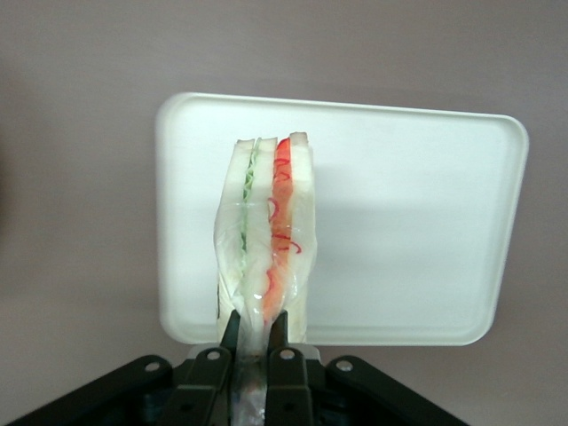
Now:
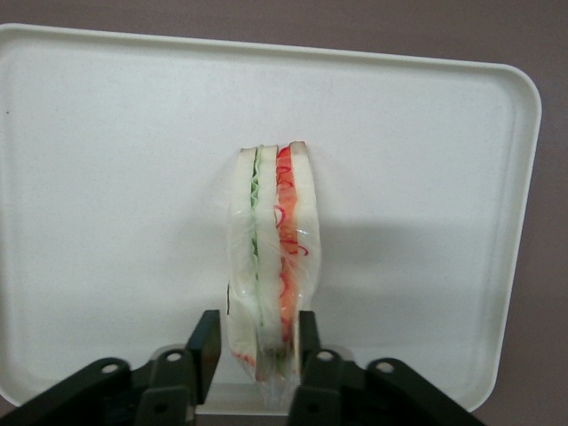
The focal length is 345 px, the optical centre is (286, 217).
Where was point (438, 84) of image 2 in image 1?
[461, 126]
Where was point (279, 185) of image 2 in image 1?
moved
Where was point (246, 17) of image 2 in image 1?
[338, 83]
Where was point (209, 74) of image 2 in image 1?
[313, 120]
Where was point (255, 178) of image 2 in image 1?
moved
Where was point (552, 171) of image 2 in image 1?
[532, 183]
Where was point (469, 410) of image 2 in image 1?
[472, 340]
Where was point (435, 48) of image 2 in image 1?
[459, 103]
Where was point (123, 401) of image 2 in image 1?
on the gripper
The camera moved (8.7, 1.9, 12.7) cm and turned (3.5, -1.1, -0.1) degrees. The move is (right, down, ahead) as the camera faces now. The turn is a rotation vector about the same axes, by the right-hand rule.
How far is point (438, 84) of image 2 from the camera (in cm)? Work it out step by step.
In image 1: (461, 126)
Lens distortion: small
Corrected for the turn = (461, 126) rotated by (-3.5, 1.1, 0.1) degrees = (467, 148)
Shift in y = 148 - 84 = 64 px
Pixels from centre = 148 - 217 = -69 px
Depth = (focal length · move down - pixels from centre · move ahead) / shift = (345 · 1.9 - (-69) · 12.7) / 64 = (655.5 - (-876.3)) / 64 = 1531.8 / 64 = 23.9 cm
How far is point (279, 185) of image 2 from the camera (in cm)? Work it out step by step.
In image 1: it moved, so can't triangulate
Estimated depth ≈ 19.0 cm
